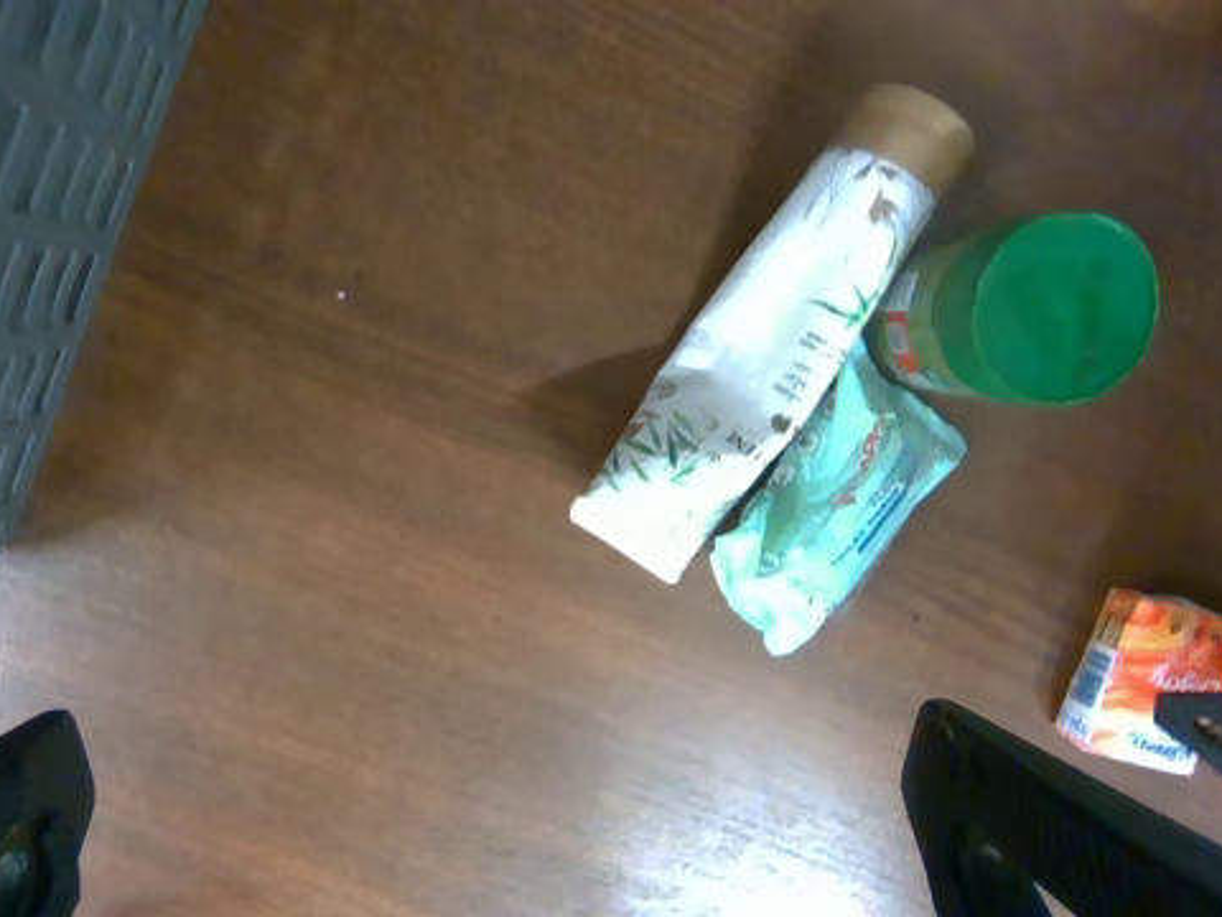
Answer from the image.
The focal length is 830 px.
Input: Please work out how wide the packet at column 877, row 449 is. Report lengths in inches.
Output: 2.2 inches
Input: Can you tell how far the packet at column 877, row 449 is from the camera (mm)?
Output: 324 millimetres
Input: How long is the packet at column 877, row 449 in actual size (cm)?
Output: 11.8 centimetres
